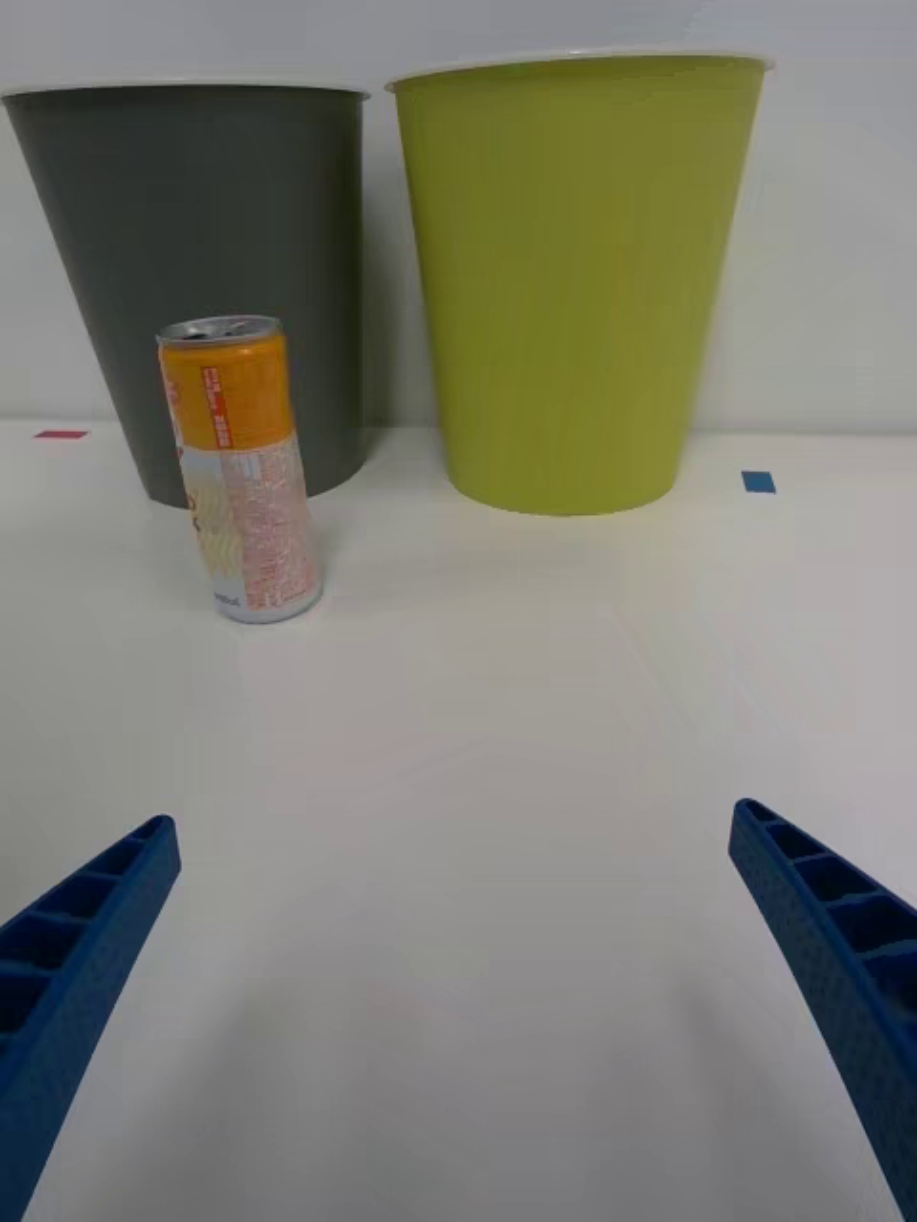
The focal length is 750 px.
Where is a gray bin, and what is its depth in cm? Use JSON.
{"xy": [201, 270], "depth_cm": 40.4}
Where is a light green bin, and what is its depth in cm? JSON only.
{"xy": [577, 277], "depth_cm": 38.5}
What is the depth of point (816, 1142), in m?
0.167
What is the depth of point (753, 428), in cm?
59.1
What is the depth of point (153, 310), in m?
0.417
